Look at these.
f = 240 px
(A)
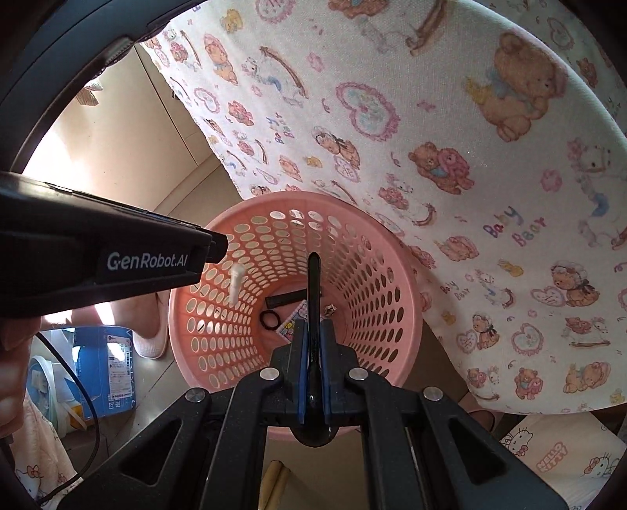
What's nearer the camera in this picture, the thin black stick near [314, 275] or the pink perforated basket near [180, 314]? The thin black stick is the nearer one.
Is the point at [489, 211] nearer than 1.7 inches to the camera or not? no
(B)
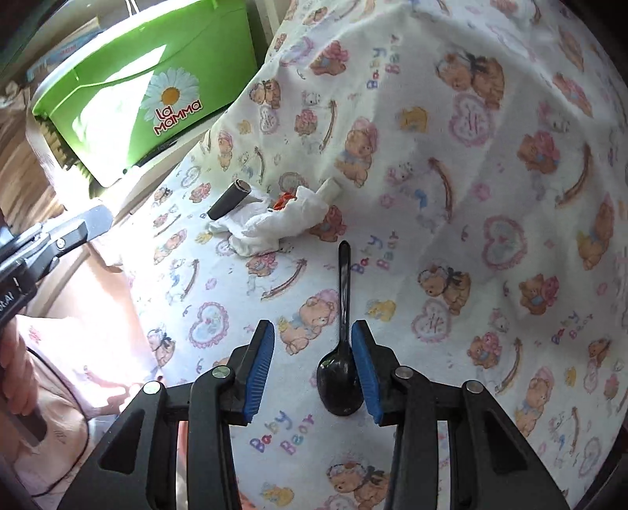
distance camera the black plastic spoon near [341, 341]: Around 5.4 inches.
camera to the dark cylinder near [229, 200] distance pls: It's about 7.7 inches away.
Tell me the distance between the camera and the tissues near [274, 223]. 6.6 inches or so.
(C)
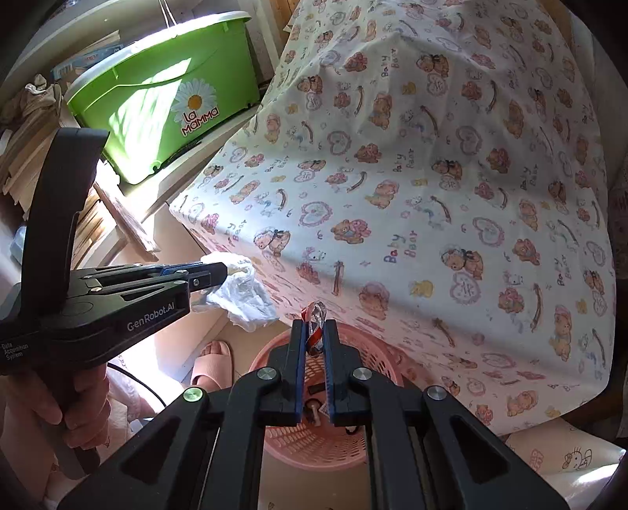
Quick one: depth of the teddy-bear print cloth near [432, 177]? Close to 9.2 inches.
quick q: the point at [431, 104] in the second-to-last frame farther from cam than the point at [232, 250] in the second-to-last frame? no
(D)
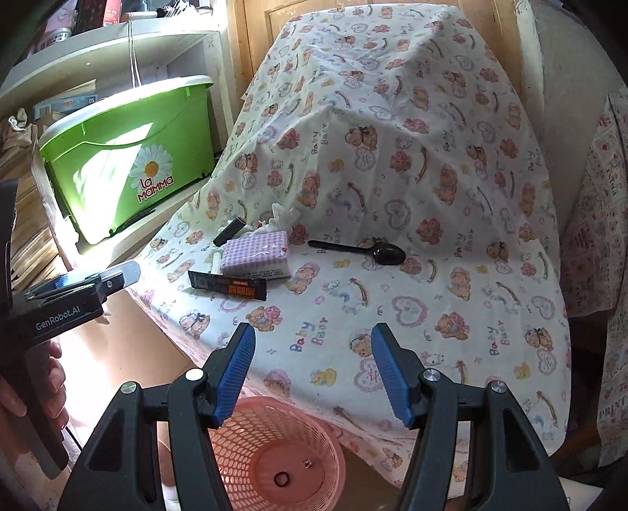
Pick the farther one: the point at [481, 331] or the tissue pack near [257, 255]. The tissue pack near [257, 255] lies farther out.
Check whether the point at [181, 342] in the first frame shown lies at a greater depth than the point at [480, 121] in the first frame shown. yes
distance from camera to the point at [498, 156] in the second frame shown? That's 3.6 inches.
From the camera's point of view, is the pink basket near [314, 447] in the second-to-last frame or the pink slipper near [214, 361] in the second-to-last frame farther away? Looks like the pink slipper.
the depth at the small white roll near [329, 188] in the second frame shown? Somewhere near 6.8 inches.
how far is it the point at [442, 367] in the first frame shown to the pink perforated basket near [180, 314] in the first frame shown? That's roughly 17.0 inches.
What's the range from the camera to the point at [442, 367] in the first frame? It's roughly 14.8 inches from the lens.
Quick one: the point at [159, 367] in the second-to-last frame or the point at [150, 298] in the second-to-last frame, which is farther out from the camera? The point at [159, 367] in the second-to-last frame, I'd say.
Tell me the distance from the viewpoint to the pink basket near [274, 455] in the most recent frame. Maybe 16.5 inches.
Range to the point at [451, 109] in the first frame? About 2.5 inches from the camera.
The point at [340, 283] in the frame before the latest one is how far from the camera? That's 7.3 inches.
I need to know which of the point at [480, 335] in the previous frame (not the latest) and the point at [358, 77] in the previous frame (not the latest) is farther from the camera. Farther: the point at [358, 77] in the previous frame (not the latest)
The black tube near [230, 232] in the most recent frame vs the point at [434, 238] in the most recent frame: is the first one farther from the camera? yes
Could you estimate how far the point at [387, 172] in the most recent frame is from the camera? Somewhere near 10.0 inches.
